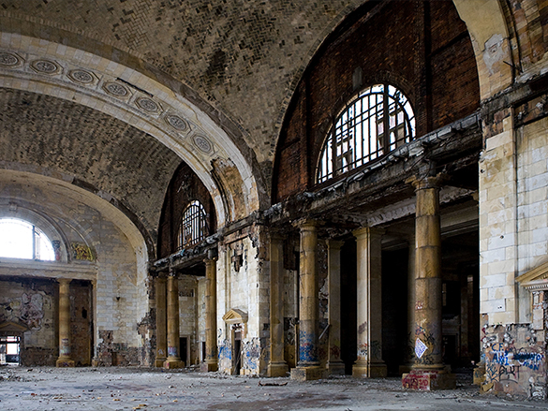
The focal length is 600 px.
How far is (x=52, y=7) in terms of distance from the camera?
15.2 meters

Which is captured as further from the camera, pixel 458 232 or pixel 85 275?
pixel 85 275

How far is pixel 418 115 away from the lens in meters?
13.2

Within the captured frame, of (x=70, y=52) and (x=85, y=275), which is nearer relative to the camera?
(x=70, y=52)

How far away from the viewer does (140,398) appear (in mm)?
10916

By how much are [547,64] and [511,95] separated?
75 centimetres

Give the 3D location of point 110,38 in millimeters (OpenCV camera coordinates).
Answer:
(-4555, -4633, 16513)

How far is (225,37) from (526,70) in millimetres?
8934

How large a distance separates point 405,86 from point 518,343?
6.34m

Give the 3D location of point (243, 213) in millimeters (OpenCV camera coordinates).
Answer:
(-1036, 282, 20021)

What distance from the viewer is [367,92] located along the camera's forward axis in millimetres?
15330

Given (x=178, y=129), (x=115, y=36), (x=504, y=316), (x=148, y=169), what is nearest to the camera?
(x=504, y=316)

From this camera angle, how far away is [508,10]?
35.9ft

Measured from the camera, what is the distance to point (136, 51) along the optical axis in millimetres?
17023

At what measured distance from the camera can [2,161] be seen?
2420 centimetres

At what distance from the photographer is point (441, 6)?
510 inches

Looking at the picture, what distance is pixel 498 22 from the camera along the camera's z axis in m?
11.1

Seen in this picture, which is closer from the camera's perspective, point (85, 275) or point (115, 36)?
point (115, 36)

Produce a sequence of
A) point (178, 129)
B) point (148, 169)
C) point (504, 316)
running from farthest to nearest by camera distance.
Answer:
point (148, 169) > point (178, 129) > point (504, 316)

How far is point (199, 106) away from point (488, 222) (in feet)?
33.9

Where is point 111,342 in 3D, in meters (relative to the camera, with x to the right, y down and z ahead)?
(-7.76, 6.51, 28.28)

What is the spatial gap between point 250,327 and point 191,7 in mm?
9683

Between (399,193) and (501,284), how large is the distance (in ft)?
16.0
